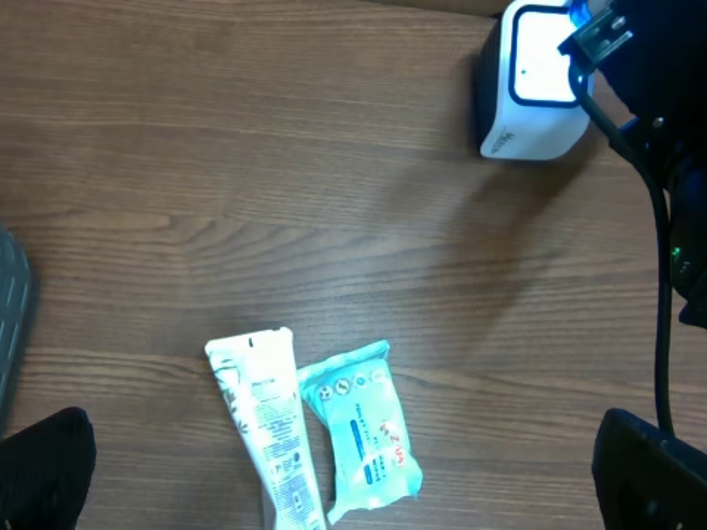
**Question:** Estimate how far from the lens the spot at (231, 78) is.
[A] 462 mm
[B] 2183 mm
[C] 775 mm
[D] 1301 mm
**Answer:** A

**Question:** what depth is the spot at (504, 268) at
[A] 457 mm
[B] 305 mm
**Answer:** A

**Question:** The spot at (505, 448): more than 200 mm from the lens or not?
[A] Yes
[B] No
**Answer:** A

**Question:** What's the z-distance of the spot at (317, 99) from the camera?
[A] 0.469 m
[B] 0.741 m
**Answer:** A

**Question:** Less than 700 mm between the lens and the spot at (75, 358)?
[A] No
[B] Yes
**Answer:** B

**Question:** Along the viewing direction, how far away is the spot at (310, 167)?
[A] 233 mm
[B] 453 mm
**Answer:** B

